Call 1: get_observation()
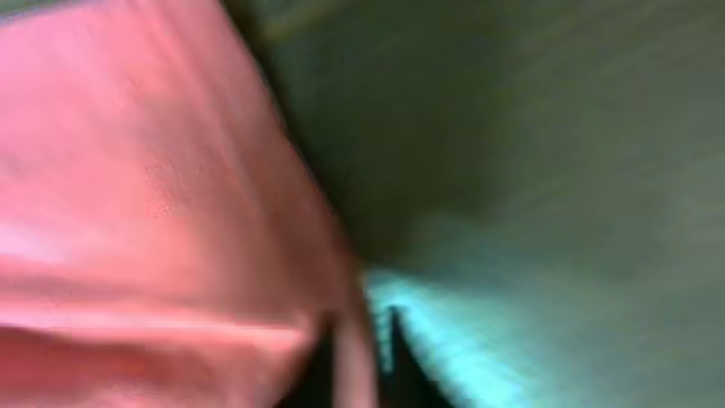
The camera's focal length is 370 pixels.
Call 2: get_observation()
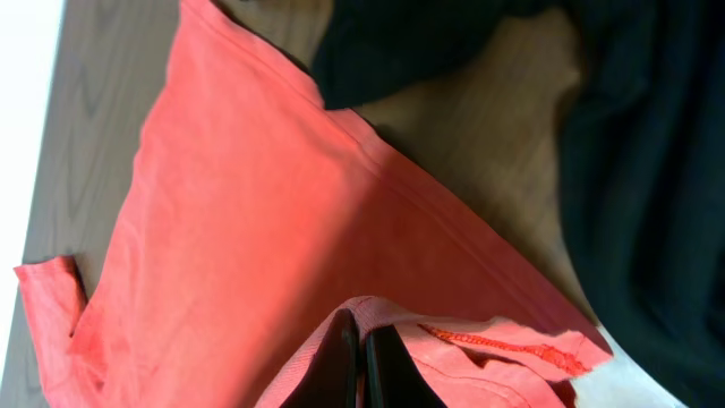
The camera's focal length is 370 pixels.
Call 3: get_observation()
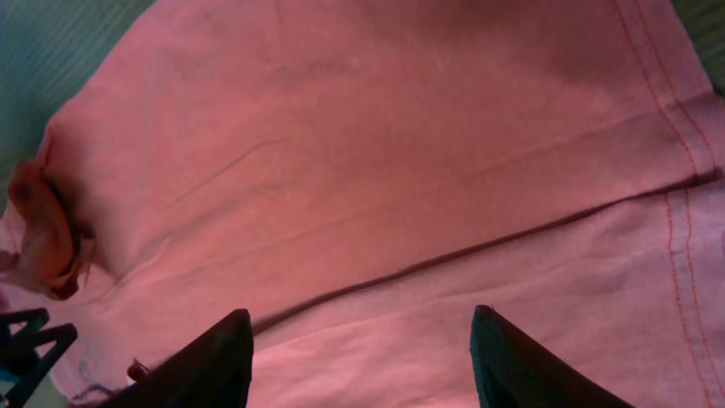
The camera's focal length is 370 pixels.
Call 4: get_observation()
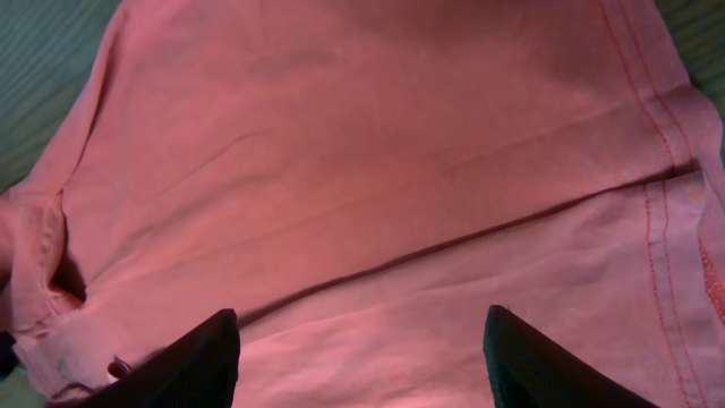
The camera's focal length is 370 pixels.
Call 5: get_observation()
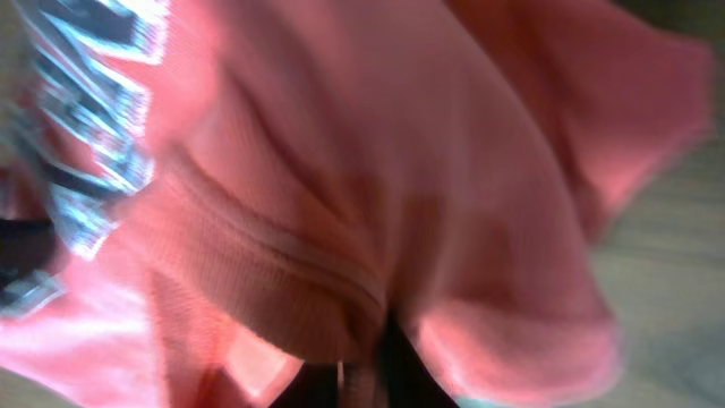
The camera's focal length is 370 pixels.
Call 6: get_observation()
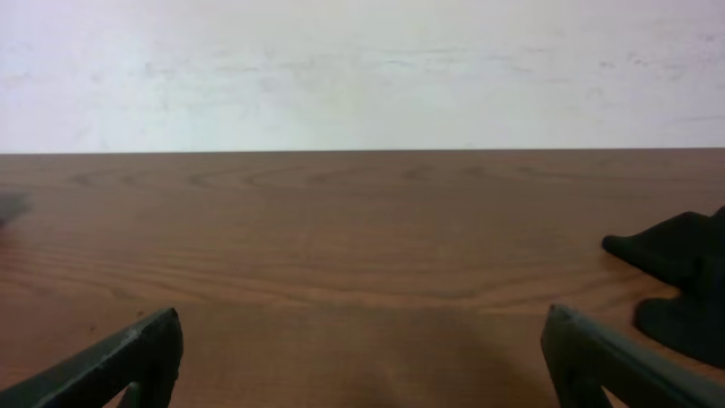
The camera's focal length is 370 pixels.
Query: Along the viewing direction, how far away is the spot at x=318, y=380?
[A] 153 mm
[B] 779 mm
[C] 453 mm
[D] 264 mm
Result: [D]
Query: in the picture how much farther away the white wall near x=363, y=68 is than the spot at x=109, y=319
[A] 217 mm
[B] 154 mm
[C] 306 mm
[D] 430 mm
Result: [A]
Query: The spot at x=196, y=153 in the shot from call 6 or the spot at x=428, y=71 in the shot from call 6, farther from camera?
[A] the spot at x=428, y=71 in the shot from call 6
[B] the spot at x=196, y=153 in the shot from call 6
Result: [B]
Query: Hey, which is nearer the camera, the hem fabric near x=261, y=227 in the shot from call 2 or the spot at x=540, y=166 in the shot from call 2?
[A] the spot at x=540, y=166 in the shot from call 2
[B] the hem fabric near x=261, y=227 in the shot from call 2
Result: [A]
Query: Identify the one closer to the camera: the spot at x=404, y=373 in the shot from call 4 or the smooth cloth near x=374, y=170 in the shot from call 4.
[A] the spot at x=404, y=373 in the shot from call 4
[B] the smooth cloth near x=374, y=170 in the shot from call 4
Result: [B]
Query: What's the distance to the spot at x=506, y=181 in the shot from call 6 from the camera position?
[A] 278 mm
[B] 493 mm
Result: [B]
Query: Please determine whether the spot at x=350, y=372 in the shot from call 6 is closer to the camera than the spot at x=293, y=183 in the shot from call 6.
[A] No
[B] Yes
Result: [B]
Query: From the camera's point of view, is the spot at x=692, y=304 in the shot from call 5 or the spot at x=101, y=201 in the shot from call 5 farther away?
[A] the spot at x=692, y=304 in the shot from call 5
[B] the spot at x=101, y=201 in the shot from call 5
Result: [B]
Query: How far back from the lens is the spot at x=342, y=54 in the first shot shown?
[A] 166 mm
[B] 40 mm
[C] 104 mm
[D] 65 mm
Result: [C]
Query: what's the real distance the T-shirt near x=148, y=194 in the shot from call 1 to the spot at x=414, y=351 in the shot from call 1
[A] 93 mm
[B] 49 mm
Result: [A]
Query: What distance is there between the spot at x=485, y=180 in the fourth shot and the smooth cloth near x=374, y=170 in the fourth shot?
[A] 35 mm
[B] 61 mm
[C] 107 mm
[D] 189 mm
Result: [B]
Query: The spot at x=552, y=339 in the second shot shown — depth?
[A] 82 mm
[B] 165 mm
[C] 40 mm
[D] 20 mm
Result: [B]
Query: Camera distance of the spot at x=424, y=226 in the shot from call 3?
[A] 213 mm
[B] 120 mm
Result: [A]
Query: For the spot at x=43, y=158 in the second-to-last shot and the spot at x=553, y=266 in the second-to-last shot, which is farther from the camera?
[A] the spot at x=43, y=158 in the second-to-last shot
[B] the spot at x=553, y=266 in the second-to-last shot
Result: [A]
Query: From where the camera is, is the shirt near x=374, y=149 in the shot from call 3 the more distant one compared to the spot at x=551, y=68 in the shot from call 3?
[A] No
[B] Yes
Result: [B]
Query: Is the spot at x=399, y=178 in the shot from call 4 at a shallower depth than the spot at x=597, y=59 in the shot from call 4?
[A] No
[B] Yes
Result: [A]
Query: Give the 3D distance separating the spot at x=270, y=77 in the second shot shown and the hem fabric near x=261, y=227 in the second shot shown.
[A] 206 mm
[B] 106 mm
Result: [B]
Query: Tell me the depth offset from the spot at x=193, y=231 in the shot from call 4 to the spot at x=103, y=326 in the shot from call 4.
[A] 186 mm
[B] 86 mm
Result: [B]
